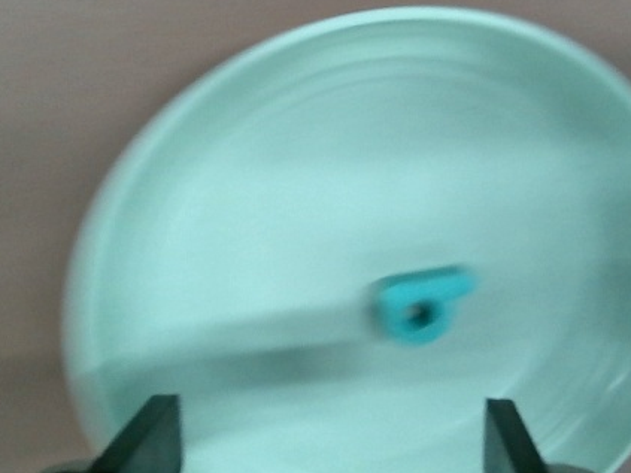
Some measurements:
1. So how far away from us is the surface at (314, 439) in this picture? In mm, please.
217 millimetres
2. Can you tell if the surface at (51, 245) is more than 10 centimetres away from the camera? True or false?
true
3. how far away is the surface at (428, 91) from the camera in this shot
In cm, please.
17.2 centimetres
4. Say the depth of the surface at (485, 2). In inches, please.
6.8 inches
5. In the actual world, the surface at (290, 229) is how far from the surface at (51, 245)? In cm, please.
7.7 centimetres
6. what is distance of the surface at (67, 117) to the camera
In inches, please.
7.1 inches
